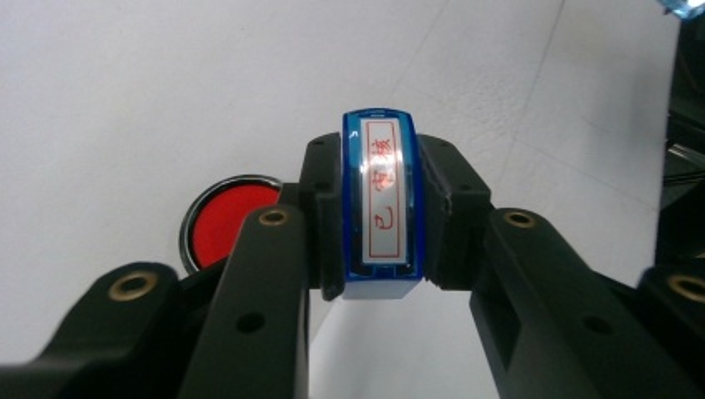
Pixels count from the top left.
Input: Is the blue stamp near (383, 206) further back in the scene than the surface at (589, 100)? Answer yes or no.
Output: no
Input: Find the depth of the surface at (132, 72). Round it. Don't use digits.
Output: twenty-three centimetres
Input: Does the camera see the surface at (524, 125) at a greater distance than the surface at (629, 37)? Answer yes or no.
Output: no
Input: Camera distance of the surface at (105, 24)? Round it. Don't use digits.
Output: twenty-five centimetres
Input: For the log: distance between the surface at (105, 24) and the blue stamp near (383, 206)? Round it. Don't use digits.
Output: twenty-six centimetres
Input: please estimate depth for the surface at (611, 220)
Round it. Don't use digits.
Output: twenty-four centimetres
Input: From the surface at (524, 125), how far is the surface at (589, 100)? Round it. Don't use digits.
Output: seven centimetres
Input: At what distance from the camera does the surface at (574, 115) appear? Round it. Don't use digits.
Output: twenty-seven centimetres
